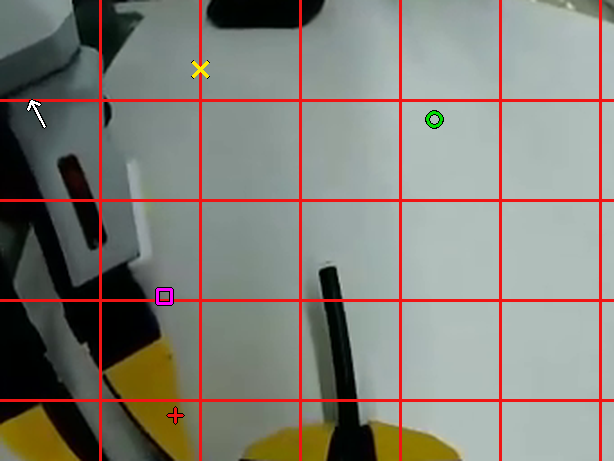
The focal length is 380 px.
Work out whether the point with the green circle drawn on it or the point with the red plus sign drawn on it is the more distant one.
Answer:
point with the green circle drawn on it
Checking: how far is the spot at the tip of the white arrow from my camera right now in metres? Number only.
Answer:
0.081
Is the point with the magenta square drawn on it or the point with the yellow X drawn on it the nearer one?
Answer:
point with the magenta square drawn on it
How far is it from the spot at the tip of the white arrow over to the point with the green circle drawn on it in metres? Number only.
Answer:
0.202
